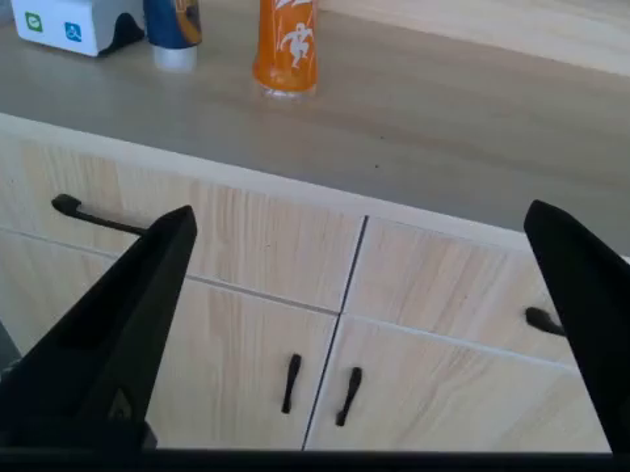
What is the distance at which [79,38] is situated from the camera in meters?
0.45

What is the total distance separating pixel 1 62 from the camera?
0.43 metres

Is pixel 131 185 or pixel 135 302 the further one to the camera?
pixel 131 185

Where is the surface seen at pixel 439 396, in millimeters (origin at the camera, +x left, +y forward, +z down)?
(-157, 542, 203)

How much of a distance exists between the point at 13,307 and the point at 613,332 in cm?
71.9

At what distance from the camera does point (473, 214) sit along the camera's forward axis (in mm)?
353

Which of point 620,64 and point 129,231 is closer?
point 129,231

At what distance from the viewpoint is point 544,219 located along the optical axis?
111mm

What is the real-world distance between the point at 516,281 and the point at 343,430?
15.91 inches

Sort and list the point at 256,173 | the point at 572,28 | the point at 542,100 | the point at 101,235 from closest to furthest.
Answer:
the point at 256,173, the point at 101,235, the point at 542,100, the point at 572,28

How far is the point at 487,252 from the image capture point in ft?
1.17

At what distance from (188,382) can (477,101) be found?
1.799 ft

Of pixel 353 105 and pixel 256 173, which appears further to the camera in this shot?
pixel 353 105

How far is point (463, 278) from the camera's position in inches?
15.13

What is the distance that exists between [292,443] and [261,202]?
20.37 inches

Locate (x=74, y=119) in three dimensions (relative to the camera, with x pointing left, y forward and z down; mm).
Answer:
(207, 384, -100)

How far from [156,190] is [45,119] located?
0.11 meters

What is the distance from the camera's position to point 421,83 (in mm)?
502

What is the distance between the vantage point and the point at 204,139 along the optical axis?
0.38 metres

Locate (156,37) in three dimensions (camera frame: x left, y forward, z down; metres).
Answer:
(0.160, 0.447, -0.202)

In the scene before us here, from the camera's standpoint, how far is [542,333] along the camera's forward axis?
41.7 centimetres

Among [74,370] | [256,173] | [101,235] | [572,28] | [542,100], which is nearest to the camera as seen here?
[74,370]

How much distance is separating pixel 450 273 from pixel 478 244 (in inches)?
1.60
